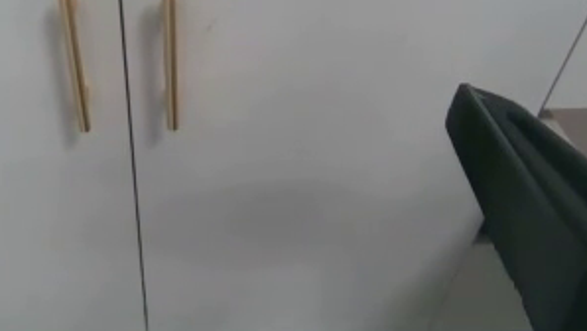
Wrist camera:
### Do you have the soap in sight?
no

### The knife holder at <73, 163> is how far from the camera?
not found

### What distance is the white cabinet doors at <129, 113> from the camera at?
approximately 59.5 centimetres

